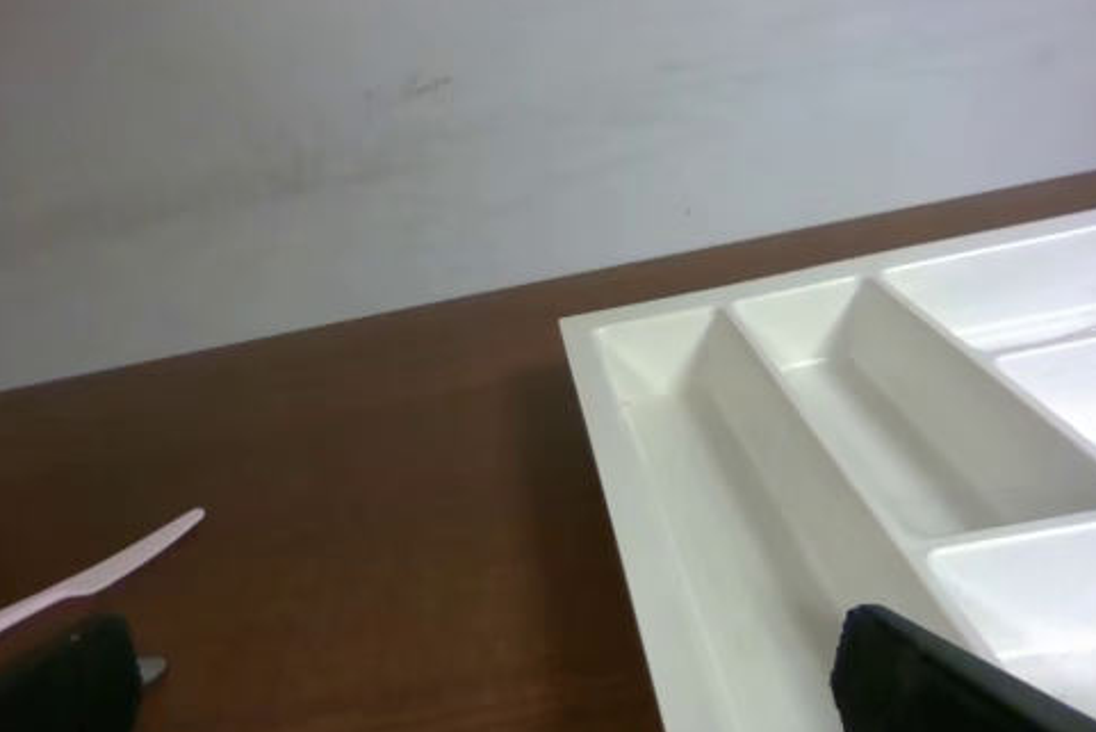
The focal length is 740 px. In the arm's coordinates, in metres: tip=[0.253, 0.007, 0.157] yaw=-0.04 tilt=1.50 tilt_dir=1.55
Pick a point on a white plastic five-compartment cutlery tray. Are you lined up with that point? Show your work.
White plastic five-compartment cutlery tray: pixel (867, 443)
Spot straight below the gripper: below the picture
Gap right in the picture ≈ 0.155 m
Gap up in the picture ≈ 0.236 m
Picture right, in the arm's axes = (cos(yaw), sin(yaw)) = (cos(-0.04), sin(-0.04)) = (0.999, -0.040)
Picture up, in the arm's axes = (-sin(yaw), cos(yaw)) = (0.040, 0.999)
Move = gap right × picture right + gap up × picture up = 0.155 × (0.999, -0.040) + 0.236 × (0.040, 0.999) = (0.164, 0.230) m
Target = tip + move = (0.253, 0.007) + (0.164, 0.230) = (0.417, 0.237) m
Distance to move = √(0.164² + 0.230²) = 0.282 m
Lined up (within 0.02 m)? 0.282 ≥ 0.02, so no
